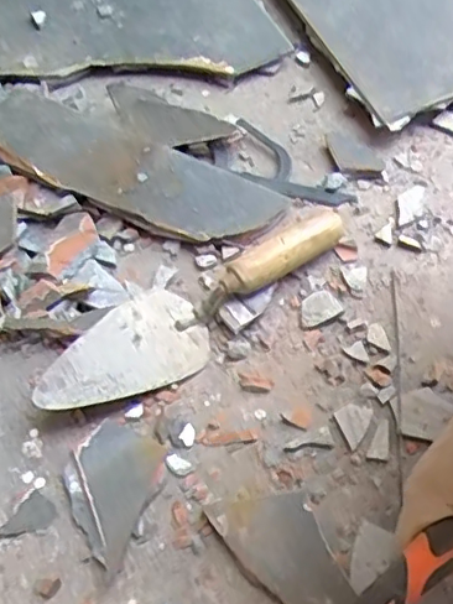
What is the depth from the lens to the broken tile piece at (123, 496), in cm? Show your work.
Opposite edges: (162, 446), (104, 569)
Actual size across the view ≈ 10.5 cm
Size in pixels = sqrt((162 - 104)^2 + (569 - 446)^2) = 136 px
Focal length ≈ 710 px
Depth = focal length * actual size / size in pixels = 710 * 10.5 / 136 = 54.8 cm
